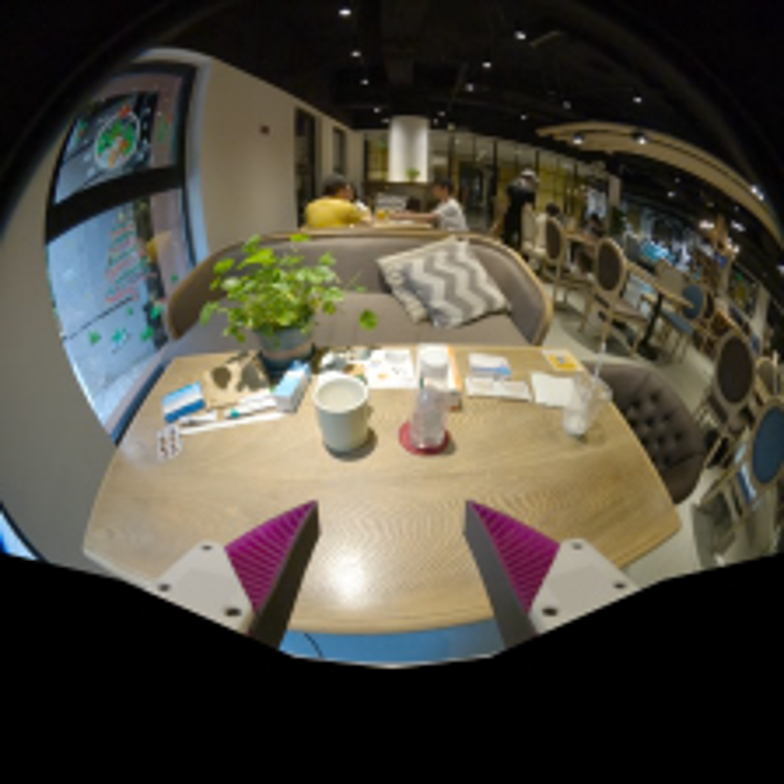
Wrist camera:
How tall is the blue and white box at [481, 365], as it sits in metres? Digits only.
0.021

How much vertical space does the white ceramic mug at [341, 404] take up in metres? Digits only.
0.096

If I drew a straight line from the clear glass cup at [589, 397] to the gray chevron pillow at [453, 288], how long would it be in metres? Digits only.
0.949

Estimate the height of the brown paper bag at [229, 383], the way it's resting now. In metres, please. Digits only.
0.043

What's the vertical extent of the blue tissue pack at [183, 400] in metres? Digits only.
0.030

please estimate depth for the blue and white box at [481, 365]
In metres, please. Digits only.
0.664

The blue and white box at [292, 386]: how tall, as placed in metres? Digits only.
0.040

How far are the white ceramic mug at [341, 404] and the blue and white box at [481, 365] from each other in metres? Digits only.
0.333

